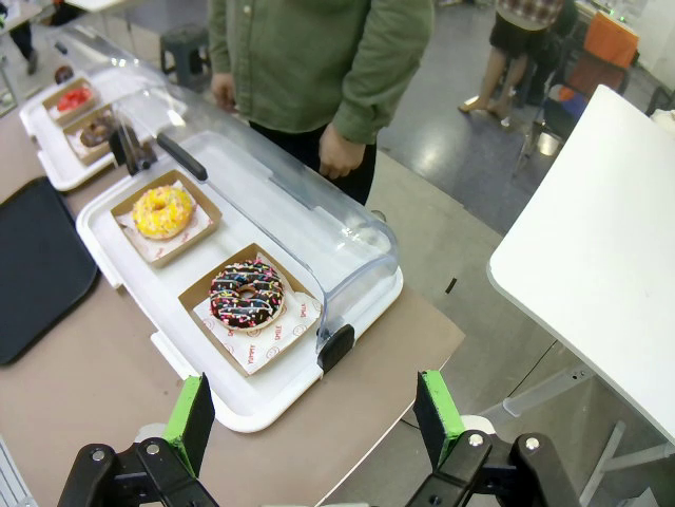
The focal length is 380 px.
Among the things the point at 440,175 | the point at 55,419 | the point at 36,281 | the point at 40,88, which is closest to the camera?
the point at 55,419

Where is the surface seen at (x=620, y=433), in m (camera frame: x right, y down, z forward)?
(1.215, 0.737, 1.193)

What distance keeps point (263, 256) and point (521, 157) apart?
7.138ft

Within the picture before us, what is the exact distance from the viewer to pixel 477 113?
2.375 m

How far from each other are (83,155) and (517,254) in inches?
32.19

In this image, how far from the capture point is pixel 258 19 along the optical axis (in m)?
0.574

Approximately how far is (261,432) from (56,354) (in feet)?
1.030

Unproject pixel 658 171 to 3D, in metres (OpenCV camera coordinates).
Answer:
(0.967, -0.271, 0.832)

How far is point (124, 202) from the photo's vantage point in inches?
21.14

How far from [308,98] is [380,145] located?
1446 millimetres

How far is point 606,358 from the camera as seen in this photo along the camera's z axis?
19.61 inches

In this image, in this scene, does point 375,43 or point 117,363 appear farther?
point 375,43

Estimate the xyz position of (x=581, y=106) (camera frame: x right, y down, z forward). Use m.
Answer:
(1.462, -0.931, 1.823)

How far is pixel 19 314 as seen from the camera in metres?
0.442

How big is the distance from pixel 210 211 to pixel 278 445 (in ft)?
1.137

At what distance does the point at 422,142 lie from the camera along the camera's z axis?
211.0 centimetres

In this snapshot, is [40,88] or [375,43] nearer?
[375,43]

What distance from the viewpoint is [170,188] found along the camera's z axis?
1.812 feet

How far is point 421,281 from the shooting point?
1.579m

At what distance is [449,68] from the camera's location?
2.709 metres

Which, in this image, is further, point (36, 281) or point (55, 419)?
point (36, 281)

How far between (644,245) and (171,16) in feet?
12.294

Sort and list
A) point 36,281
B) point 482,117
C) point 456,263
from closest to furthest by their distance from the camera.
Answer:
point 36,281
point 456,263
point 482,117
